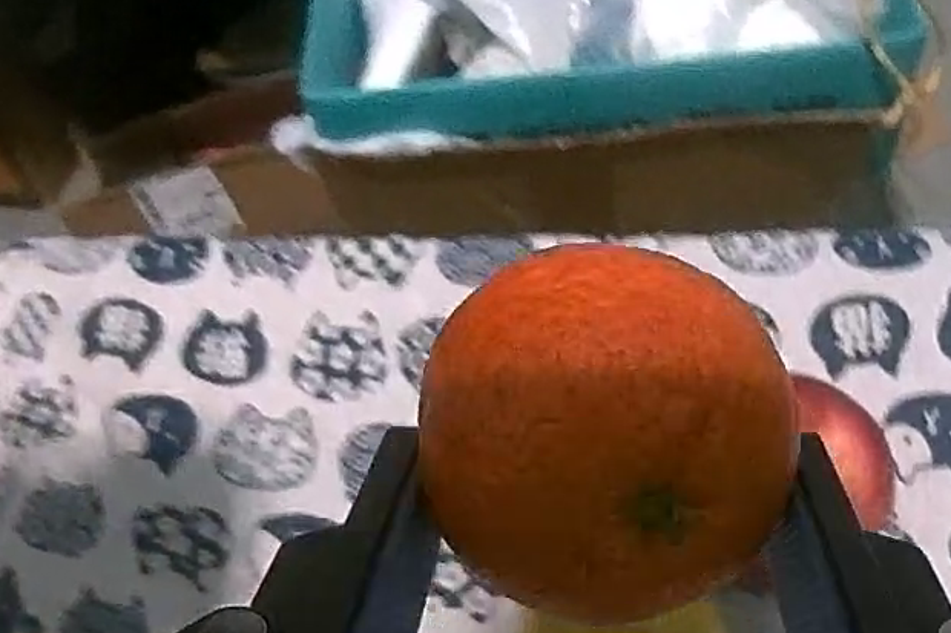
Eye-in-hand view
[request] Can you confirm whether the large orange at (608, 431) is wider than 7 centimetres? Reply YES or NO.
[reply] NO
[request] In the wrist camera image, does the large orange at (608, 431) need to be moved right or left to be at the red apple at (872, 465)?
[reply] Right
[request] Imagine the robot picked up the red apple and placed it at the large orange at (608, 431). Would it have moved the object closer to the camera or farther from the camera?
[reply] Closer
